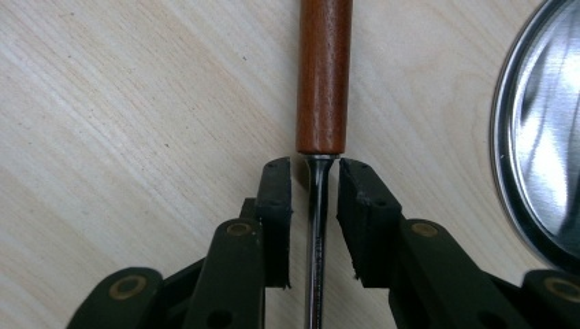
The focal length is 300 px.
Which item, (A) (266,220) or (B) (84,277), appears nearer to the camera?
(A) (266,220)

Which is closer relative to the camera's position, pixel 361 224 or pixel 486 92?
pixel 361 224

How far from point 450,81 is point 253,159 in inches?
3.39

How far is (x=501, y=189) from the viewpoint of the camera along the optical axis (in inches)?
4.95

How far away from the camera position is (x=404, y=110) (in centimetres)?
12.0

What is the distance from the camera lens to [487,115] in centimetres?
12.4

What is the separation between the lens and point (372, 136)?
0.119 m

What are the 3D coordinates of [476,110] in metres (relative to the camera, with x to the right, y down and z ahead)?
(0.078, -0.023, 0.123)

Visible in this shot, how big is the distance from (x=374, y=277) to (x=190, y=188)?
7.2cm

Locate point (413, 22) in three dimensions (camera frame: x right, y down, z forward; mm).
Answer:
(50, -56, 117)

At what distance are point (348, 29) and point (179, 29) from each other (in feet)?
0.203

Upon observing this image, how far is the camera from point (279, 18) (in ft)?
0.364

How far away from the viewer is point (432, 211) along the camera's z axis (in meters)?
0.126

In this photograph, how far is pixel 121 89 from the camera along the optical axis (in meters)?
0.106

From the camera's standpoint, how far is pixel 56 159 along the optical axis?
0.347ft

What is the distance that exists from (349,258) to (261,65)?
0.084m

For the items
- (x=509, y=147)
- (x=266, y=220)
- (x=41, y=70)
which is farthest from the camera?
(x=509, y=147)

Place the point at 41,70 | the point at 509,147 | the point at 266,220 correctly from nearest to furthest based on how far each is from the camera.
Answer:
the point at 266,220 < the point at 41,70 < the point at 509,147

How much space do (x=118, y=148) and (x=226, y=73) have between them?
4.8cm

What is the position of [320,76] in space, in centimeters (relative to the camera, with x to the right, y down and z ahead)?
(0.9, -2.5, 8.2)

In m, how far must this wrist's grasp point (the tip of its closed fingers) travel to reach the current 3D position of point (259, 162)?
0.023

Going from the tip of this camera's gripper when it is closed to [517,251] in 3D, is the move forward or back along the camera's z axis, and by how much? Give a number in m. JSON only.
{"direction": "forward", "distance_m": 0.020}

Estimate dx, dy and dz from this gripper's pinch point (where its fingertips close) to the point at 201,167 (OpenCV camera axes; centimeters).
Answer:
(-4.2, -0.7, 0.0)

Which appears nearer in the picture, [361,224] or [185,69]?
[361,224]

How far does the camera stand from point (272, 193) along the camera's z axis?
7.7 cm

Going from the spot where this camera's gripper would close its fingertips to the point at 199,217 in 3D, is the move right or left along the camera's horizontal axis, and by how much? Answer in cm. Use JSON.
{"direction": "left", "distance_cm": 4.4}

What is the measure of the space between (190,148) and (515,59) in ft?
0.441
